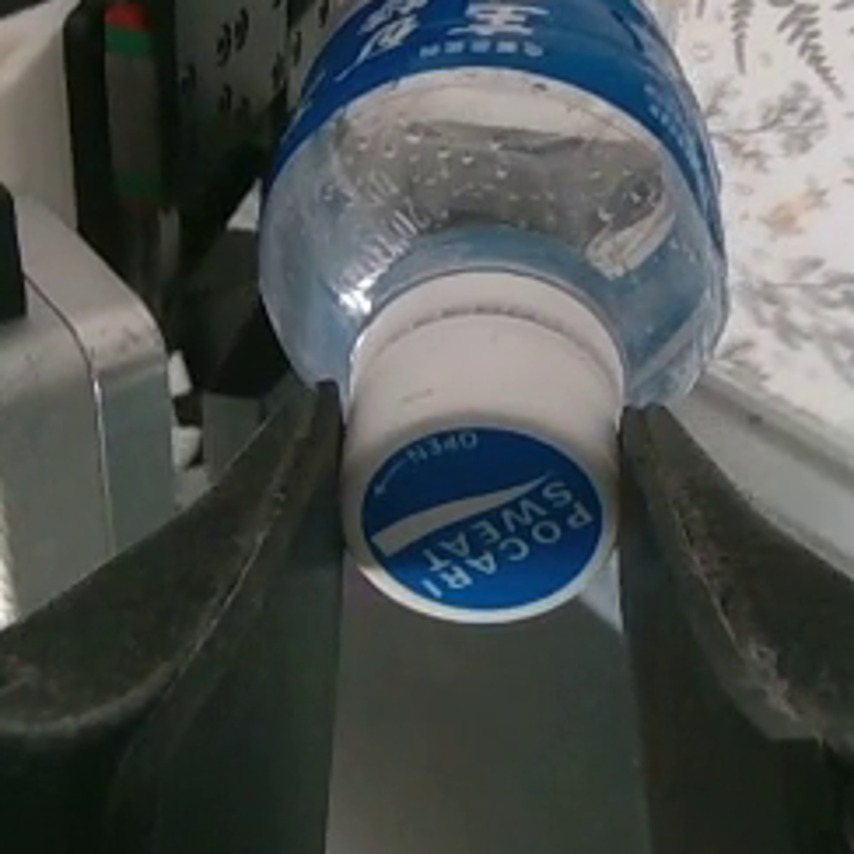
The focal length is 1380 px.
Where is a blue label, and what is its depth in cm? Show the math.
Location: (477, 519)
Endpoints: (358, 521), (603, 521)
Size in the image = 603 - 358 = 245 px
True size ≈ 2.4 cm
Distance from the camera = focal length × true size / size in the image = 1380 × 2.4 / 245 = 13.5 cm
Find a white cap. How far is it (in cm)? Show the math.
Location: (484, 379)
Endpoints: (471, 621), (494, 276)
Size in the image = √((494 - 471)² + (621 - 276)²) = 346 px
True size ≈ 3.6 cm
Distance from the camera = focal length × true size / size in the image = 1380 × 3.6 / 346 = 14.4 cm
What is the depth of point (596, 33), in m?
0.18
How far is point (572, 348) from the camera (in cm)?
14.5
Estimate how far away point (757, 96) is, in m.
0.47
